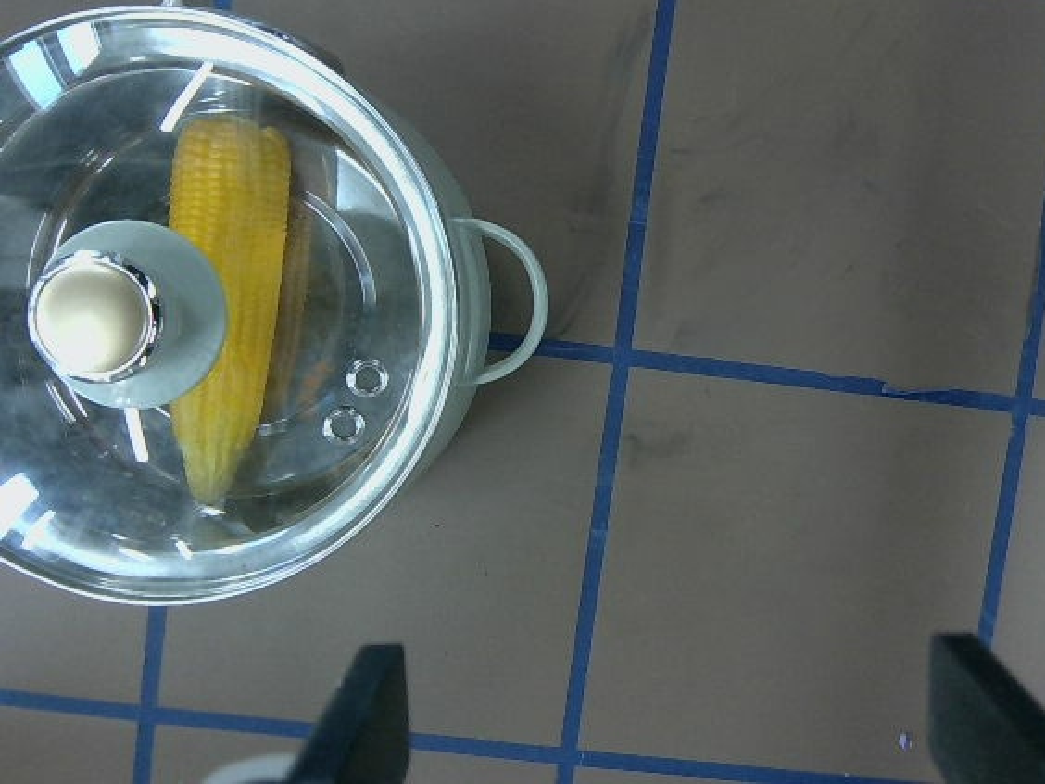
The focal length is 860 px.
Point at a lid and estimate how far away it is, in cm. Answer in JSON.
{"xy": [167, 325], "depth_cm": 29.7}
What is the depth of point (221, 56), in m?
0.35
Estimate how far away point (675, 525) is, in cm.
49.4
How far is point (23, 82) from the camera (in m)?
0.34
